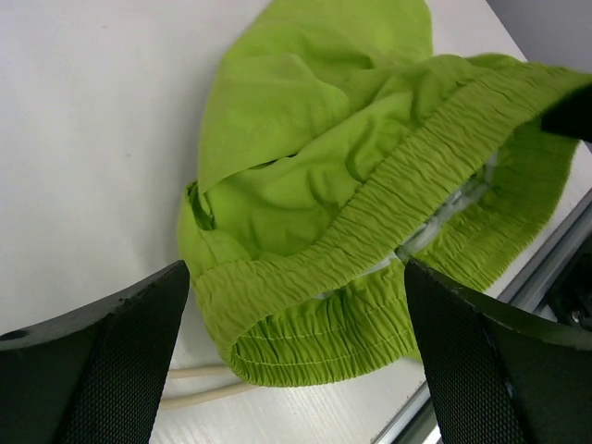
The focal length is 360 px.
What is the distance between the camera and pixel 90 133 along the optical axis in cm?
24.4

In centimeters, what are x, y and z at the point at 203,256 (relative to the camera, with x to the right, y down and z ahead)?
(-5.2, 1.7, 19.9)

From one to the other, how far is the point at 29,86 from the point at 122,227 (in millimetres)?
113

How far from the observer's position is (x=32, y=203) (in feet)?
0.70

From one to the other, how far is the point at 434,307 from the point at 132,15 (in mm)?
319

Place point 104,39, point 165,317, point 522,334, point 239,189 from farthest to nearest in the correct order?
1. point 104,39
2. point 239,189
3. point 165,317
4. point 522,334

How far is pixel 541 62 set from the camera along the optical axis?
647mm

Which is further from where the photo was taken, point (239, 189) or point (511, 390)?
point (239, 189)

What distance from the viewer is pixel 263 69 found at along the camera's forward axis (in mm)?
246

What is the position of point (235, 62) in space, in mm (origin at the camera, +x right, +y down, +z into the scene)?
(-46, -117, 259)

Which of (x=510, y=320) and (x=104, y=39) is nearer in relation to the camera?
(x=510, y=320)

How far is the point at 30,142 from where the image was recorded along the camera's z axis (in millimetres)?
225

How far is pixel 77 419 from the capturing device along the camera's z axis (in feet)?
0.25

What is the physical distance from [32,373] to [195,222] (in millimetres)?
151

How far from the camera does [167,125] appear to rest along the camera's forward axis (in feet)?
0.89

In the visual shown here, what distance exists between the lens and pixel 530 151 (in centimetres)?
28.2

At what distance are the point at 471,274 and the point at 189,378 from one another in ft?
0.71

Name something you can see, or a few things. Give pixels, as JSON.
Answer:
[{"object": "pale cord", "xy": [205, 396]}]
